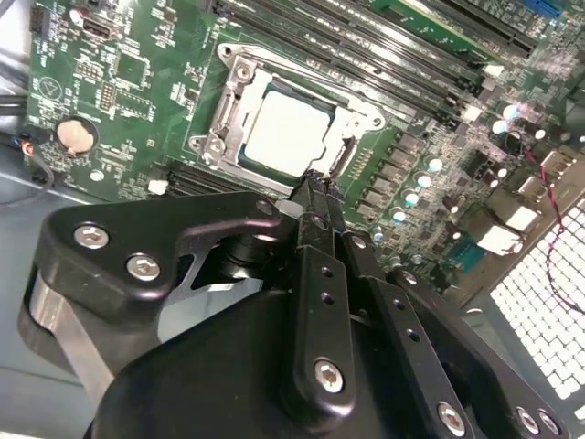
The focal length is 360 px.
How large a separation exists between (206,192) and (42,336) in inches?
6.54

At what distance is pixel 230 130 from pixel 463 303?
0.198 metres

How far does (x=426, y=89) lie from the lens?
0.203 meters

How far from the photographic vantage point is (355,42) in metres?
0.191

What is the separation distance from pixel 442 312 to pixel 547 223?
6.18 inches

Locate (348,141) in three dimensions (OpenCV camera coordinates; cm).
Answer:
(3.5, -4.6, 22.0)

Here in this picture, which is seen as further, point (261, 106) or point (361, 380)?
point (261, 106)

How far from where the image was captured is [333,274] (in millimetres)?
92

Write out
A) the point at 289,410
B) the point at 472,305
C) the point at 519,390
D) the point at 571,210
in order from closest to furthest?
the point at 289,410 → the point at 519,390 → the point at 571,210 → the point at 472,305

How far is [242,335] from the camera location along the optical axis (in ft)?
0.233

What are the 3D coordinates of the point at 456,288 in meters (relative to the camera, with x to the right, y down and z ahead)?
(0.116, 0.050, 0.253)

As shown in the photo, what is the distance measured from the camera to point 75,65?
0.644 feet

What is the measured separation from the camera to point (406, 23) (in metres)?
0.183

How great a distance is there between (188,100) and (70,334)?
0.546 feet

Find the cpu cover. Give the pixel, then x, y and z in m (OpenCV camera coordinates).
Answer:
(226, 113), at (-0.036, -0.059, 0.205)

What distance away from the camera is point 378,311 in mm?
89

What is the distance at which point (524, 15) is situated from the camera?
0.186 meters

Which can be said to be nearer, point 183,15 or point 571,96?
point 183,15
